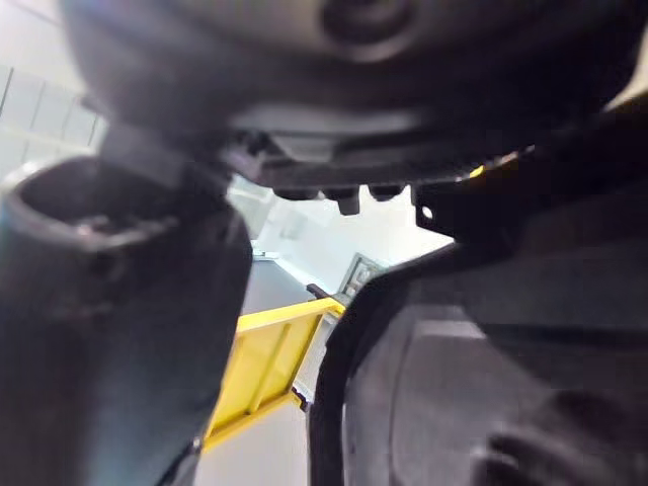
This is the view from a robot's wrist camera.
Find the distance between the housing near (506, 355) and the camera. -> The depth is 7.7 cm.
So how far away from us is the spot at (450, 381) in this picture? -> Depth: 8.5 cm.
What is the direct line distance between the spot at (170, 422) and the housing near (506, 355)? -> 8.0 cm
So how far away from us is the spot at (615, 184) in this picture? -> Roughly 6.9 cm.
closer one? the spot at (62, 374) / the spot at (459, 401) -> Going with the spot at (62, 374).
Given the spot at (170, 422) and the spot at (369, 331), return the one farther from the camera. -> The spot at (369, 331), it's more distant.
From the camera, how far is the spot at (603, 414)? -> 6.2 cm, roughly.
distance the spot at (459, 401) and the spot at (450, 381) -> About 0.5 cm, straight-line.
